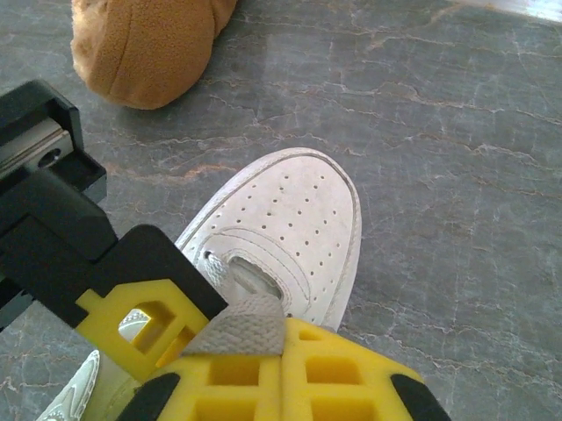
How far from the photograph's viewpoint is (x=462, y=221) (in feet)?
0.739

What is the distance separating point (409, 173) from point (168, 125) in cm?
20.5

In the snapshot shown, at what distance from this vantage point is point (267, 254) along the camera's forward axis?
143 millimetres

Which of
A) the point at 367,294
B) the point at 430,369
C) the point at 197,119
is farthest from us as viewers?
the point at 197,119

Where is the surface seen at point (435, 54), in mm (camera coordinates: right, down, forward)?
(132, -134, 297)

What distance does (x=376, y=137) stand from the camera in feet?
0.870

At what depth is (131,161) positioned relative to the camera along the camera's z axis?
0.941 ft

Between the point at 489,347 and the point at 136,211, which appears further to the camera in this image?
the point at 136,211

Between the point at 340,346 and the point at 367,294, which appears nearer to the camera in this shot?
the point at 340,346

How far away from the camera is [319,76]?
304mm

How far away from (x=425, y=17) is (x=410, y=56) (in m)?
0.055

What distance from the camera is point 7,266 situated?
2.53 inches

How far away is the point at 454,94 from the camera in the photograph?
0.902 feet

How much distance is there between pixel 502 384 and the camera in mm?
181

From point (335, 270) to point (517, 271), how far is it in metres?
0.125

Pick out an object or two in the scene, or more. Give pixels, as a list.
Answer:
- lace (239, 326)

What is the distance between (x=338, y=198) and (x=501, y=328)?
0.410 ft

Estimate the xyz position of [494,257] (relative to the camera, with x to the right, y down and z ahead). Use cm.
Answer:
(13.1, 3.1, 21.2)
